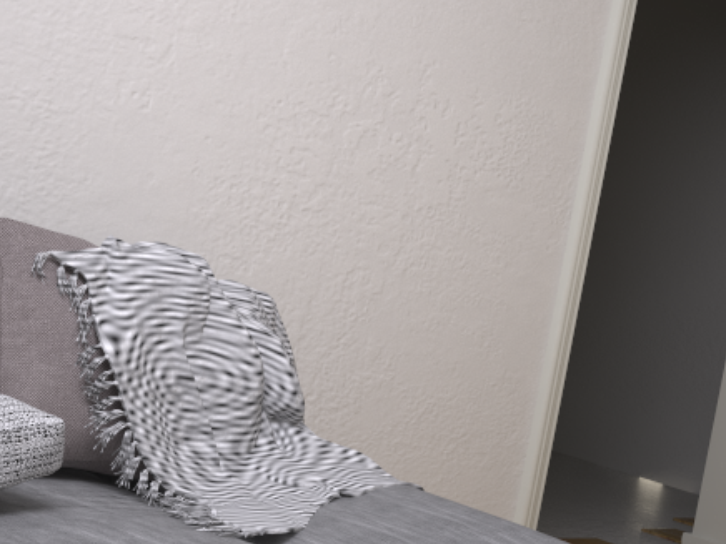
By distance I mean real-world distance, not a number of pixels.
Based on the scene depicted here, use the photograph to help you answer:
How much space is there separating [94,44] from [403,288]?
0.98m

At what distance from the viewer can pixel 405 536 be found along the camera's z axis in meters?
2.21

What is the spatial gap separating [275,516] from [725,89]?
5420 millimetres

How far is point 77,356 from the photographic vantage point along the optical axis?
2.32 meters

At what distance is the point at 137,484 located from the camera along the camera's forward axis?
2253 millimetres

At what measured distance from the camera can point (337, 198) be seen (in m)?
3.29

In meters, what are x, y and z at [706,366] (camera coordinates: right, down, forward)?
(1.66, 0.46, 7.02)

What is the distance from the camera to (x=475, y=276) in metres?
3.60

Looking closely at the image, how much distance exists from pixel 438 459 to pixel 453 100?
2.88ft

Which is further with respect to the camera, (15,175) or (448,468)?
(448,468)

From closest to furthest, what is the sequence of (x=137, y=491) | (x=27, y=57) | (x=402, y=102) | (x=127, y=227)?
(x=137, y=491) < (x=27, y=57) < (x=127, y=227) < (x=402, y=102)

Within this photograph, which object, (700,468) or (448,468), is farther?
(700,468)

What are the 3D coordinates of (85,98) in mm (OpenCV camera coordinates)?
(-528, -330, 2853)

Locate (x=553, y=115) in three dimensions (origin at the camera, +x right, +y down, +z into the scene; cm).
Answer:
(48, -39, 371)

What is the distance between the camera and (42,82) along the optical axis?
2.79 meters

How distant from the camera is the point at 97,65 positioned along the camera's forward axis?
2.86 m

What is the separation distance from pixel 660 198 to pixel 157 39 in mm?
4811

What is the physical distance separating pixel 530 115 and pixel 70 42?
128 centimetres

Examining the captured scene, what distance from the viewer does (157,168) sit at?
2.98 metres

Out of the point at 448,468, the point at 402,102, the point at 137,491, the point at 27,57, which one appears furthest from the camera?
the point at 448,468

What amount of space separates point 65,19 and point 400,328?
1.11 meters

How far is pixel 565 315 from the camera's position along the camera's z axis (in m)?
3.80

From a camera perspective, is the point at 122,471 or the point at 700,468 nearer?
the point at 122,471
